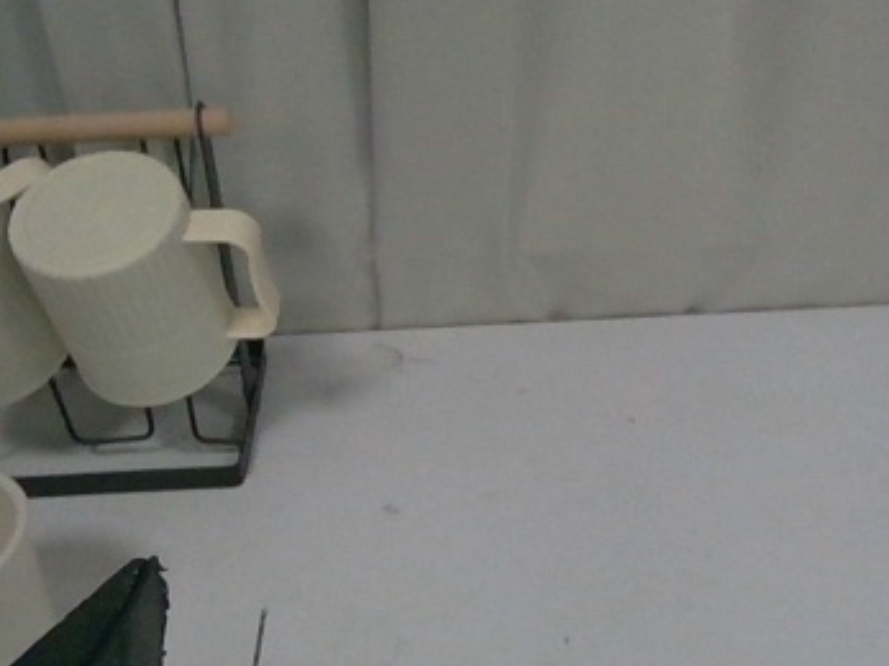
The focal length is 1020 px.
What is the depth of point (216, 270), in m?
0.47
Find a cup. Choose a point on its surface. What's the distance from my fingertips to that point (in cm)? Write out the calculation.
Where the fingertips would meet: at (538, 564), depth ≈ 10.0 cm
Cup: at (116, 257), depth ≈ 41.8 cm
Ahead = object depth - fingertip depth = 41.8 - 10.0 = 31.8 cm
Right of the fingertips ≈ -14.8 cm
Down from the fingertips ≈ -5.4 cm
Total distance = sqrt(ahead^2 + right^2 + down^2) = sqrt(31.8^2 + (-14.8)^2 + (-5.4)^2) = 35.5 cm
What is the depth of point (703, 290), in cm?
64.7
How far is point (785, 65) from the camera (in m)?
0.55
